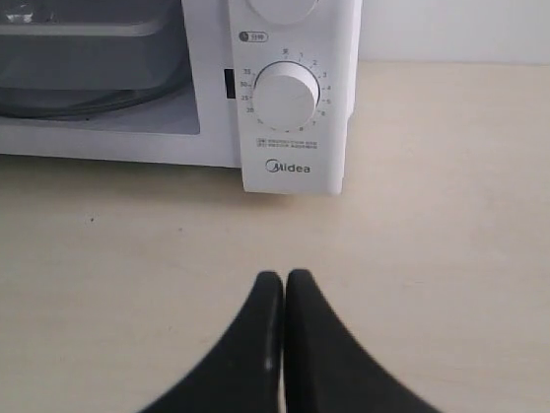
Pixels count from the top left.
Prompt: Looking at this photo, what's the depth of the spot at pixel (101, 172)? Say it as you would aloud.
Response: Four hundred sixty millimetres.

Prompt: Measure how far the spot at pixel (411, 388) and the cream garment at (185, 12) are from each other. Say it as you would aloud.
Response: Not in frame.

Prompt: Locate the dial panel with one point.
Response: (287, 98)

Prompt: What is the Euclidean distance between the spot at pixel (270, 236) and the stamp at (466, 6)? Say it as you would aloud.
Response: Not visible.

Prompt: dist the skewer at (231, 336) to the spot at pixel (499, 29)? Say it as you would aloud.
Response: No skewer in this image.

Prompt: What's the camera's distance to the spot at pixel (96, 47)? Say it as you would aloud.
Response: Four hundred twenty-five millimetres.

